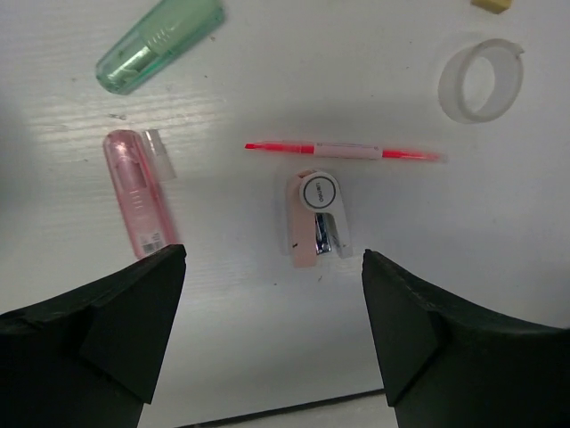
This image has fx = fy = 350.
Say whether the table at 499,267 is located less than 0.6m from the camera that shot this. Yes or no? yes
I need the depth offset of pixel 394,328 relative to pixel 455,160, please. -0.154m
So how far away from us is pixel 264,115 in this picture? 0.230m
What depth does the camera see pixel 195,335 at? 0.260m
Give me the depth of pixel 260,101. 0.228m
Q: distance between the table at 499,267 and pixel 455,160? 0.101m
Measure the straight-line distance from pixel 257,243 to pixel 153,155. 0.091m
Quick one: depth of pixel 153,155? 0.226m
